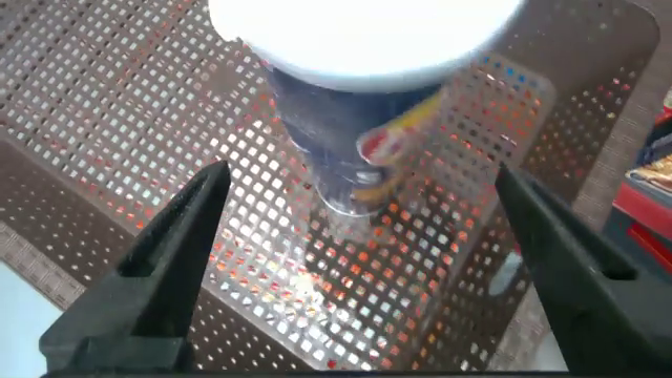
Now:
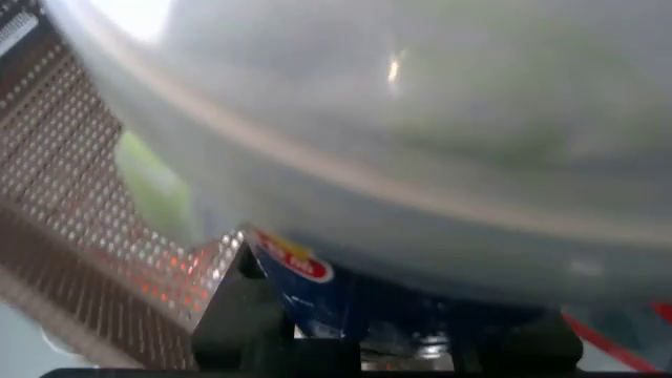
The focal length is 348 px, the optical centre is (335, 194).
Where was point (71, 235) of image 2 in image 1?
[63, 150]
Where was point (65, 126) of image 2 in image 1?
[54, 23]
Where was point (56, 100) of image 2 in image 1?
out of view
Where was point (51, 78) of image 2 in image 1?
out of view
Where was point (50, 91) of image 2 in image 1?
out of view
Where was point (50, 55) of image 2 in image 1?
out of view
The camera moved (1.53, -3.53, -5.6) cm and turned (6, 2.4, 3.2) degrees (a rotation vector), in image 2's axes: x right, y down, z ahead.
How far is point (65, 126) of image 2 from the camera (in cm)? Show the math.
Same point in image 1: (54, 23)
Lens distortion: small
Corrected for the turn = (54, 23) rotated by (-6, -2.4, -3.2) degrees = (34, 77)
Shift in y = 77 - 126 = -49 px
Pixels from centre = 77 - 194 = -117 px
Depth = (focal length · move down - pixels from centre · move ahead) / shift = (348 · (-3.53) - (-117) · (-5.6)) / (-49) = (-1228.44 - 655.2) / (-49) = -1883.64 / (-49) = 38.4 cm
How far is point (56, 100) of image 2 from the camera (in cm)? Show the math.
Same point in image 1: out of view, so can't triangulate
Depth by eye ≈ 38.5 cm
